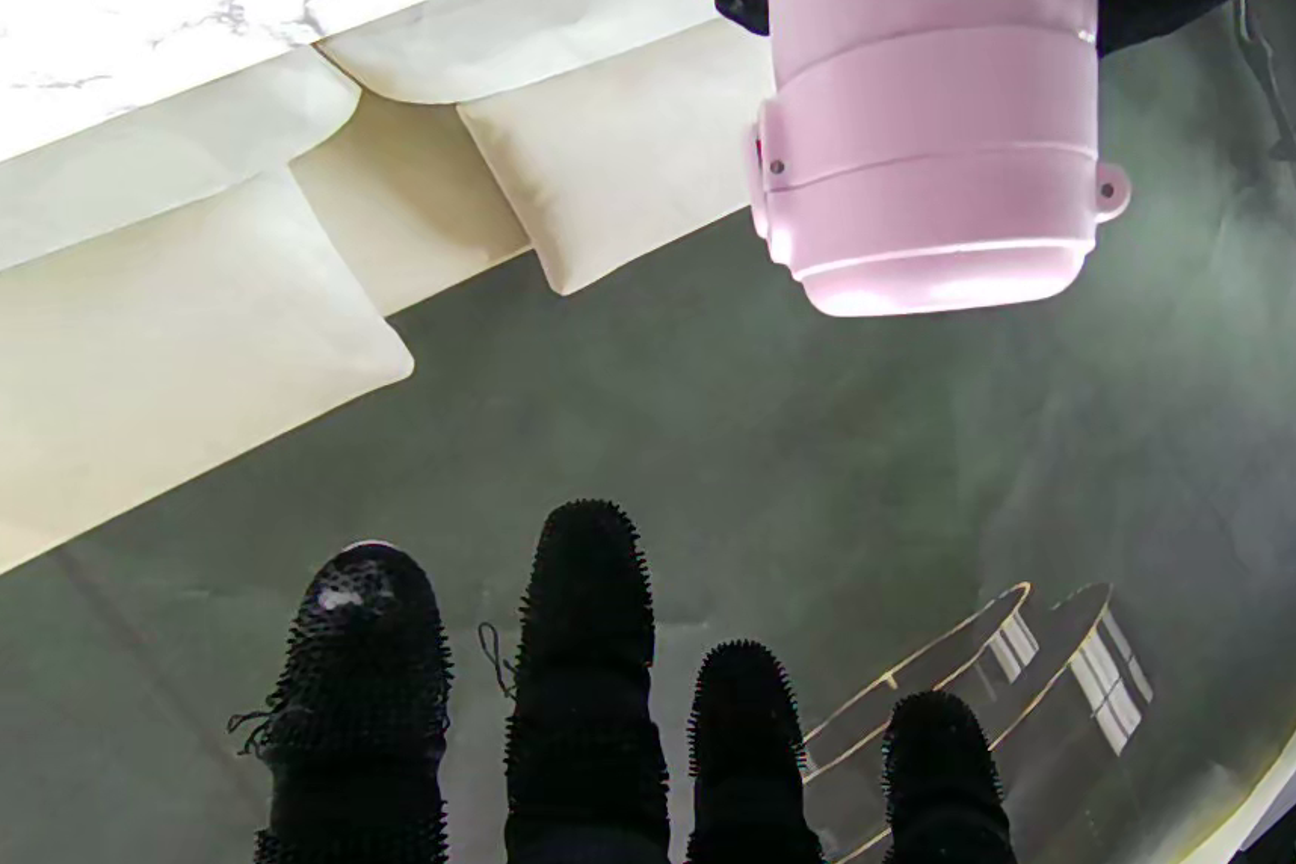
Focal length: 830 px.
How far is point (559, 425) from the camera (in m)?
0.635
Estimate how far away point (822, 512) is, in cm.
76.5
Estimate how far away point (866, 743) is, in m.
0.775
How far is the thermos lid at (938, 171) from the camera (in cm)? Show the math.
Actual size ≈ 5.0 cm
Edge pixels: (923, 34), (954, 309)
Size in pixels = √((954 - 923)² + (309 - 34)²) = 277 px
Distance from the camera = focal length · actual size / size in pixels = 830 · 5.0 / 277 = 15.0 cm
